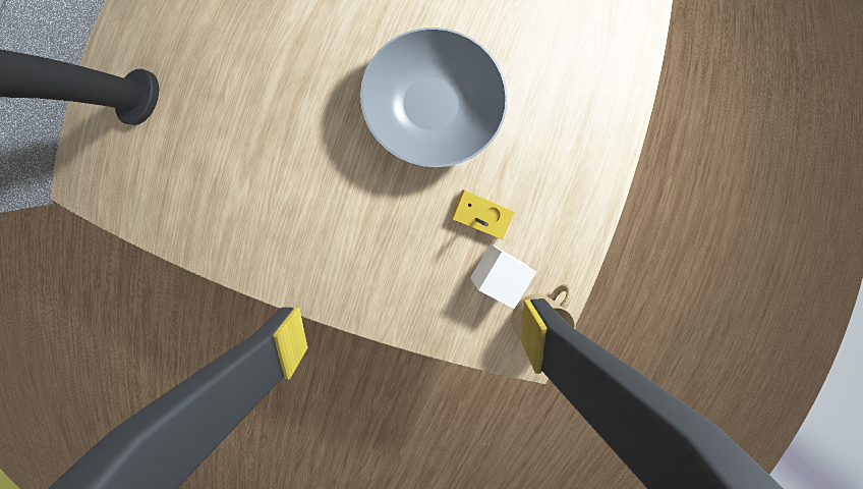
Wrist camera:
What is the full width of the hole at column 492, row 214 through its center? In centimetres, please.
2.1
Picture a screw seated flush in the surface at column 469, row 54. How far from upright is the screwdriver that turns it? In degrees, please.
60
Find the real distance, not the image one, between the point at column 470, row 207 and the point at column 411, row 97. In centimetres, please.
16.6
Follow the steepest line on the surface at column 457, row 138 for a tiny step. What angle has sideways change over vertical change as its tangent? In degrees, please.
48
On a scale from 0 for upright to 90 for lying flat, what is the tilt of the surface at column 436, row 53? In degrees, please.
41
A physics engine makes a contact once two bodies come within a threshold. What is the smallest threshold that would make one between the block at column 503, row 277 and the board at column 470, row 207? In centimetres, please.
1.2
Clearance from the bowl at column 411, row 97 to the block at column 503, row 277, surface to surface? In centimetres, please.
12.0
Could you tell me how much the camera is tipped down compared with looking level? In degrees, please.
78
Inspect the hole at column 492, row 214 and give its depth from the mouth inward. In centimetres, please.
0.5
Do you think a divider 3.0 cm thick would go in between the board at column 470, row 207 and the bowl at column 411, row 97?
yes
